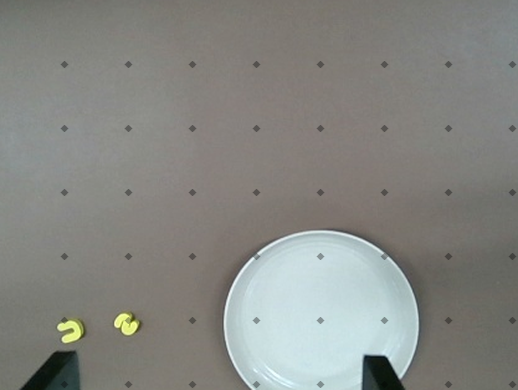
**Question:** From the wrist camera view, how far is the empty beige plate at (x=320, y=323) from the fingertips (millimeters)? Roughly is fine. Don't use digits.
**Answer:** three hundred sixty-four millimetres

